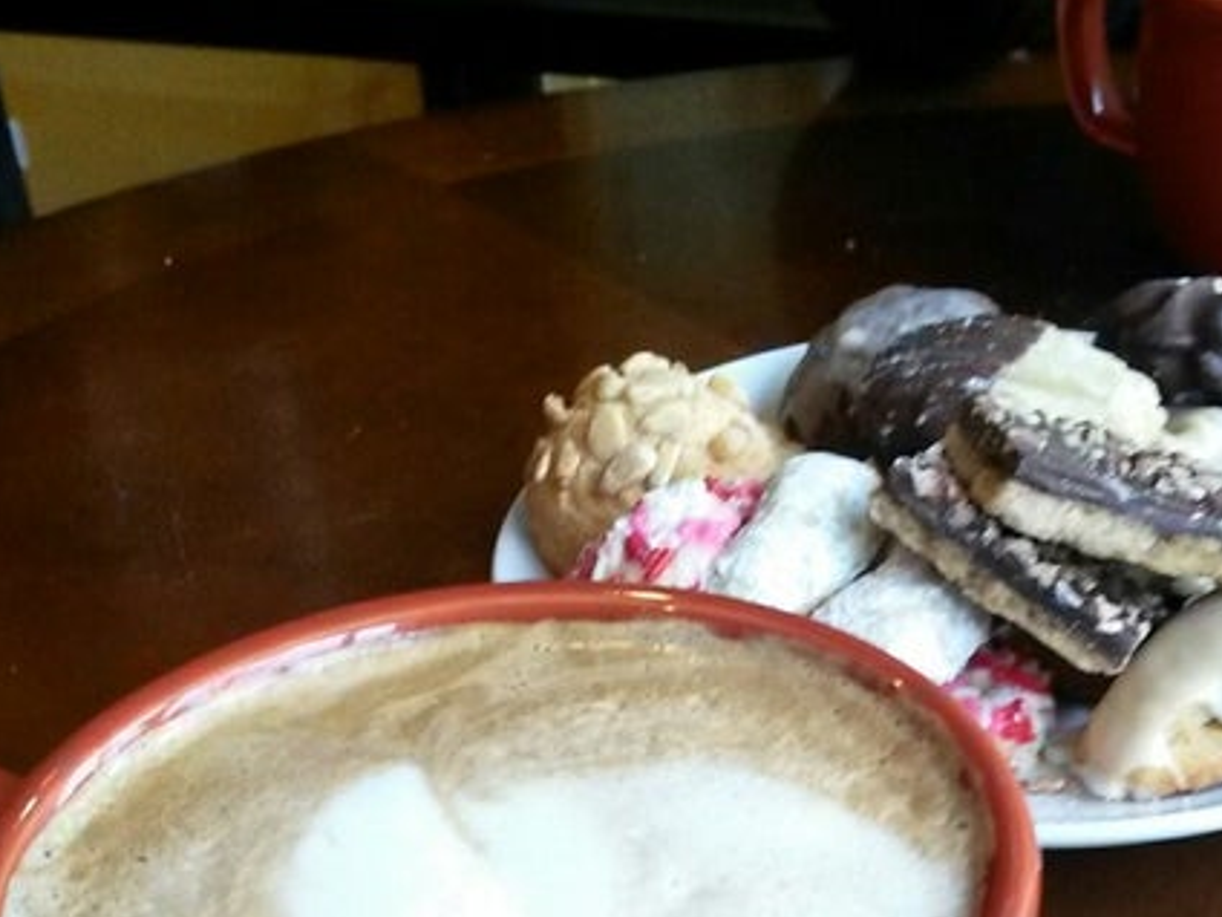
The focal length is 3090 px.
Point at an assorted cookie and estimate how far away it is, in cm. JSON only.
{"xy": [635, 448], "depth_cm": 63.9}
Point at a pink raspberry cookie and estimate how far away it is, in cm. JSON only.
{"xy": [672, 534], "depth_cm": 61.6}
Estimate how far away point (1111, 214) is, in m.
0.850
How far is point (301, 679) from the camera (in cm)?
49.3
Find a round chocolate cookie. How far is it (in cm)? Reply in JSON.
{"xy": [1214, 338], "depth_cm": 67.5}
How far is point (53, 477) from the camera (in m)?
0.713
